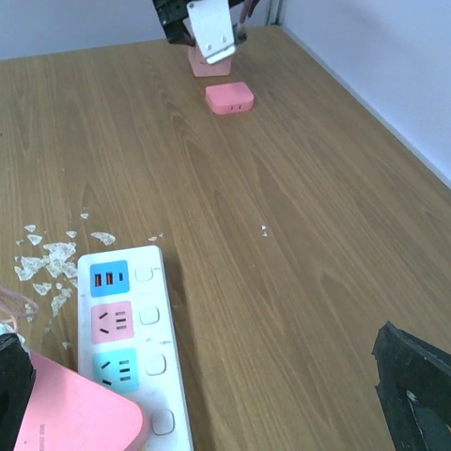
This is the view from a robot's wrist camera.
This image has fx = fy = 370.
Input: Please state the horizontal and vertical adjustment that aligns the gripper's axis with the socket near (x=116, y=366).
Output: 6.7 centimetres left, 15.1 centimetres down.
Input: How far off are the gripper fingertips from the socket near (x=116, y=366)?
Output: 21.4 centimetres.
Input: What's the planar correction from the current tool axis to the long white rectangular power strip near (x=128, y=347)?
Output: 5.9 centimetres left, 14.5 centimetres down.
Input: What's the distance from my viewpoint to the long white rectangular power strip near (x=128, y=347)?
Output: 29.4 centimetres.
